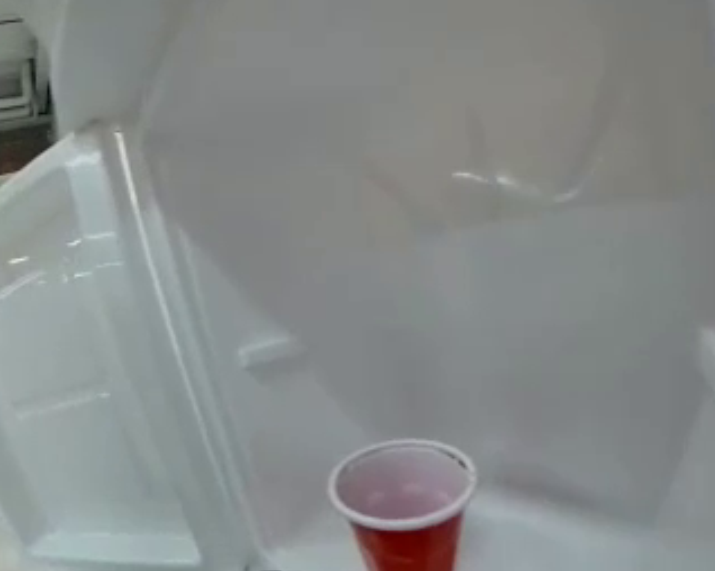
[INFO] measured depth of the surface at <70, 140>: 171 mm
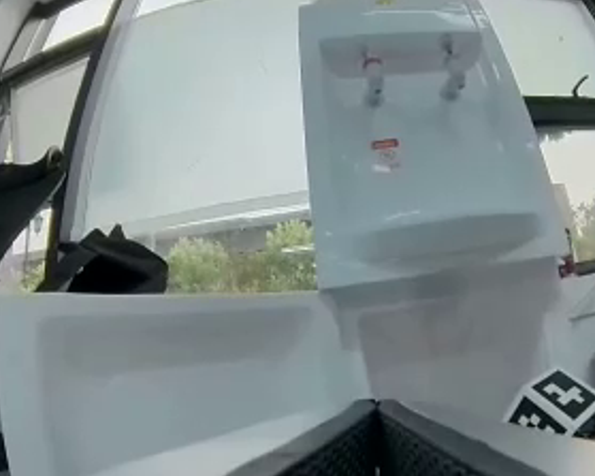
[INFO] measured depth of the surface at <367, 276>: 323 mm
